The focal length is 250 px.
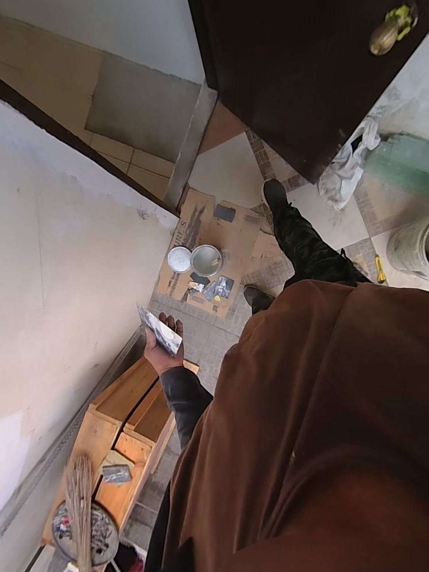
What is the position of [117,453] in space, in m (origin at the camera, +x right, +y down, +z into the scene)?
(-0.399, 0.693, 0.997)

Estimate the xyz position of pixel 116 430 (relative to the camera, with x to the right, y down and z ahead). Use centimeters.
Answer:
(-40.0, 59.1, 99.0)

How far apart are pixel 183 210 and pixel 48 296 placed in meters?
1.025

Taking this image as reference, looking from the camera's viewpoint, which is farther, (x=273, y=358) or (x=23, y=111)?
(x=23, y=111)

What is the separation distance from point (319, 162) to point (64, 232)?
44.06 inches

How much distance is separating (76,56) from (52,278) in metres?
2.098

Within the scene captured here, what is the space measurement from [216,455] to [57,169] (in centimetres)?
68.8

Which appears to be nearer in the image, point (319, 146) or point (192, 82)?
point (319, 146)

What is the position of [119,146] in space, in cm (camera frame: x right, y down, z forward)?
(-67.7, -98.7, 179.0)

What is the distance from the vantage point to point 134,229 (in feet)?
3.470

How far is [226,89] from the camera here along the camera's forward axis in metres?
1.384

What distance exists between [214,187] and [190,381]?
1.280 meters

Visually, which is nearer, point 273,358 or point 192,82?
point 273,358

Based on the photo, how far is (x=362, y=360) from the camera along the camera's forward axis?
22.9cm

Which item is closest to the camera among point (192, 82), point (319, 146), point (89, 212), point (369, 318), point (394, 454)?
point (394, 454)

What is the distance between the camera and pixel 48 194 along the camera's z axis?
60.0 centimetres

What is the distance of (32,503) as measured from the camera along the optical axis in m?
1.318

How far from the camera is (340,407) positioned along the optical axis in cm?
19.8

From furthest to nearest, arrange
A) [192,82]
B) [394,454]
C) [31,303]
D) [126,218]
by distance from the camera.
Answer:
[192,82]
[126,218]
[31,303]
[394,454]

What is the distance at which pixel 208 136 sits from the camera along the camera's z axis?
1532mm

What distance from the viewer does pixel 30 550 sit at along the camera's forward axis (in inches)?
55.88

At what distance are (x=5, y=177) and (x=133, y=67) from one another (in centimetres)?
175.7

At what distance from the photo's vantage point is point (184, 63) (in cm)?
164.8
